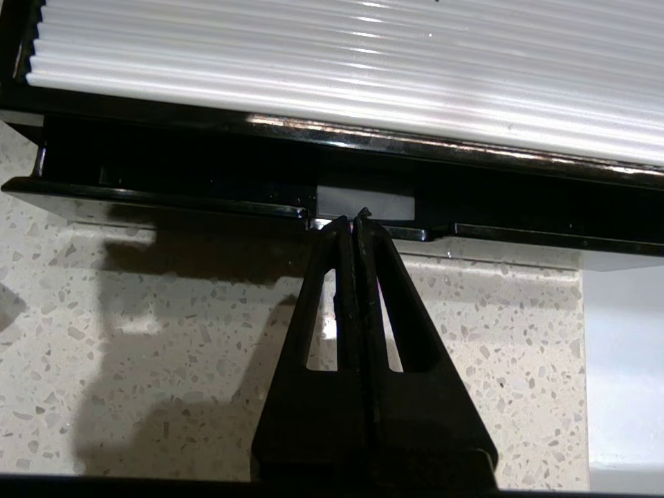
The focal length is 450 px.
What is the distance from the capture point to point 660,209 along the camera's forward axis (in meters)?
0.152

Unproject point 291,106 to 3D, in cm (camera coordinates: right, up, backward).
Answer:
(-1.1, 3.9, -12.2)

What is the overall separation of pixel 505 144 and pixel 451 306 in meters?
0.081

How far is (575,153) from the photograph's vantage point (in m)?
0.133

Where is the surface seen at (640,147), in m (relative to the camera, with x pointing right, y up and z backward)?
(0.092, 0.030, -0.138)

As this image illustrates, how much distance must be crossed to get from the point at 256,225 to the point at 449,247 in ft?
0.217

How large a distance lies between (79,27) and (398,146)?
0.092 m

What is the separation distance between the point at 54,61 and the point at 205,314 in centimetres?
9.8

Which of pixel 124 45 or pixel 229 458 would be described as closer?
pixel 124 45

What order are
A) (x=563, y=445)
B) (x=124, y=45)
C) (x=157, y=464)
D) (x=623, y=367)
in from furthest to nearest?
(x=623, y=367), (x=563, y=445), (x=157, y=464), (x=124, y=45)

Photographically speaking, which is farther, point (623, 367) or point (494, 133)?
point (623, 367)

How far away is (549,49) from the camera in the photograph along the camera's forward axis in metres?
0.138

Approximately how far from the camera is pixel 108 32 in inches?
4.67

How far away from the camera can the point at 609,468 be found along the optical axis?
0.316m

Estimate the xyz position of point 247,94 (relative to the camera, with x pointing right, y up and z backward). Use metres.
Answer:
(-0.023, 0.042, -0.120)

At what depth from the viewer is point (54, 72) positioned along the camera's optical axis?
0.379 ft

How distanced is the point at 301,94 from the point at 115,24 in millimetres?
53

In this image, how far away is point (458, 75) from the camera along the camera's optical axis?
0.131 m

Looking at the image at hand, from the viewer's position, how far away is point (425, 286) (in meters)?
0.189

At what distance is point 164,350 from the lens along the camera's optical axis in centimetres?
17.0

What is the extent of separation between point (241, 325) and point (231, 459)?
0.165 feet

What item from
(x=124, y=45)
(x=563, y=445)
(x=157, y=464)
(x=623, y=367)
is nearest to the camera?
(x=124, y=45)

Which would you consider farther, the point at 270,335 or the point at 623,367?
the point at 623,367
